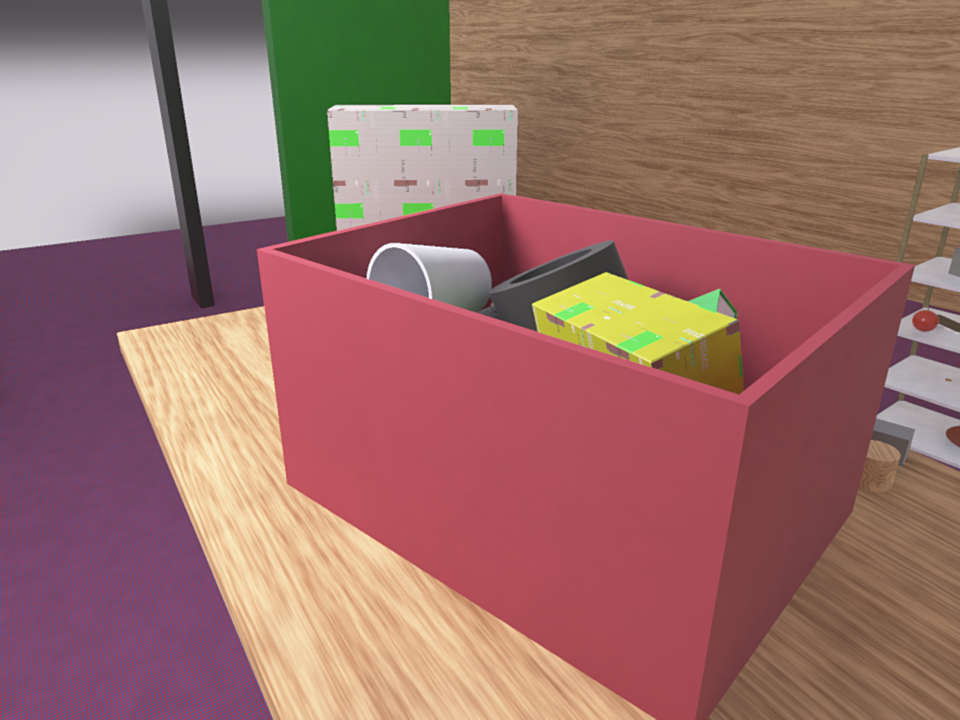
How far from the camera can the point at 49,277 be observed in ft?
12.46

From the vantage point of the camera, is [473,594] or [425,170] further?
[425,170]

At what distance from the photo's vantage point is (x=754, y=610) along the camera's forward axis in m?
0.45

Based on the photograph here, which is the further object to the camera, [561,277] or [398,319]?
[561,277]

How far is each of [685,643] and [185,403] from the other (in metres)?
0.61

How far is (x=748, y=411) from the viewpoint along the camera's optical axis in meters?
0.33

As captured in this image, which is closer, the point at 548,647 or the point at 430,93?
the point at 548,647

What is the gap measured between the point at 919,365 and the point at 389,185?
7.207ft

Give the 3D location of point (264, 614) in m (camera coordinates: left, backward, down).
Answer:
(0.153, -0.514, 0.180)

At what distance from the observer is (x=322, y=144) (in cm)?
220.1

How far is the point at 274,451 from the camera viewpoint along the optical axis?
716 millimetres

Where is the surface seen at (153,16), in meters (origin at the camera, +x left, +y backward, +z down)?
(1.290, -2.868, -1.357)

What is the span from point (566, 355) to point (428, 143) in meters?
0.46

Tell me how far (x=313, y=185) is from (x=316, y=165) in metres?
0.06

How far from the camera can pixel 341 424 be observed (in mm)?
570

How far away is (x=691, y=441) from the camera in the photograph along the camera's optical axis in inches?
14.12

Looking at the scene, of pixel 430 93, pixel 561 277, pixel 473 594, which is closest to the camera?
pixel 473 594

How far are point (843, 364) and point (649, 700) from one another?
0.24 m

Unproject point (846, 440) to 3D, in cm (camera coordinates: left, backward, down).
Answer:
(-26.4, -52.3, 5.8)

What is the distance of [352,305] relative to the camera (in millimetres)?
512

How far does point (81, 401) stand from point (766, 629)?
2.56m

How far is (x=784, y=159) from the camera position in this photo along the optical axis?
3.79 m

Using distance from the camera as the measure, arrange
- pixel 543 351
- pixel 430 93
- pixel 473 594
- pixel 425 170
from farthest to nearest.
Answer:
pixel 430 93
pixel 425 170
pixel 473 594
pixel 543 351
